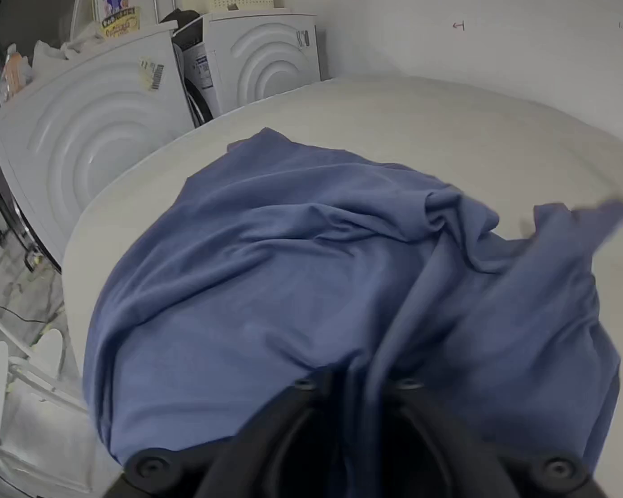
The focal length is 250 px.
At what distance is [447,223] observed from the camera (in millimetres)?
138

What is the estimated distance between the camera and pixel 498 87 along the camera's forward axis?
0.660 metres

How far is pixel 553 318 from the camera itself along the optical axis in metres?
0.087

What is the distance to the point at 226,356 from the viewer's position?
13.2 centimetres

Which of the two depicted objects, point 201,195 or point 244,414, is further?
point 201,195

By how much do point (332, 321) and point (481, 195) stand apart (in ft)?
0.573

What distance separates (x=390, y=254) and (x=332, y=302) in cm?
4.5

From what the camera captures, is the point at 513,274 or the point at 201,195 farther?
the point at 201,195

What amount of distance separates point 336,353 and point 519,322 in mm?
91

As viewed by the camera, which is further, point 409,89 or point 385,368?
point 409,89

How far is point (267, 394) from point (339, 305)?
62mm

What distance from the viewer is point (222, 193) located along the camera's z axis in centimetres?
22.3

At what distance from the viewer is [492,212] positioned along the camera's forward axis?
129 mm

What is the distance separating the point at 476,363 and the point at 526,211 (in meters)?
0.159

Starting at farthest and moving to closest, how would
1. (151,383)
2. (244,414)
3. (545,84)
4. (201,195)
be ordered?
(545,84) → (201,195) → (151,383) → (244,414)

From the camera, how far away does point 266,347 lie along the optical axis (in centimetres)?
13.0

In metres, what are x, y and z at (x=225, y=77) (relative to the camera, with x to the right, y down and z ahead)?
(-0.300, -0.555, 0.696)

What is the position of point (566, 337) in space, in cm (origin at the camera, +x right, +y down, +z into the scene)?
(13.0, 4.6, 8.1)

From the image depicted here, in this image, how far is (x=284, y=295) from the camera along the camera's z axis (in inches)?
6.09

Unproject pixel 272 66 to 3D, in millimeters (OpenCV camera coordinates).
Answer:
(-174, -685, 809)

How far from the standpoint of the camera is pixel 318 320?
0.137 m

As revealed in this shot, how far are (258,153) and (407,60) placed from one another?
992 mm

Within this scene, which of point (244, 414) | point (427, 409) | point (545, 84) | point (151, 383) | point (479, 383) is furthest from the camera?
point (545, 84)
